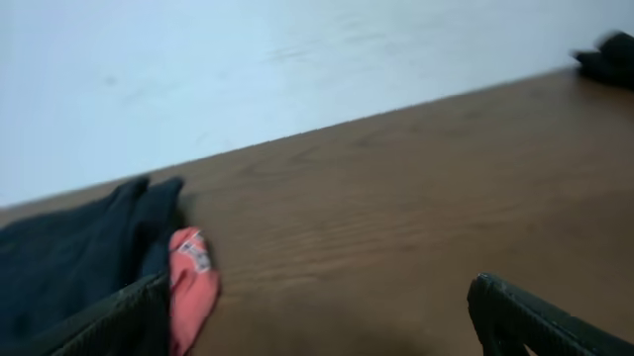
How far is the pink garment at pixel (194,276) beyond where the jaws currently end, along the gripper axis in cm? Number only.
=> 15.4
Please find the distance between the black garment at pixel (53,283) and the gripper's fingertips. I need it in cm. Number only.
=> 25.5
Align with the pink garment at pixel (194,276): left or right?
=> left
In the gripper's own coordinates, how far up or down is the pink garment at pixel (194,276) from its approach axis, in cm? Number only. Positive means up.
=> -13.9
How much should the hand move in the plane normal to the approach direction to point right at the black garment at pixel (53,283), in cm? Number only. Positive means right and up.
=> -20.3, -10.7
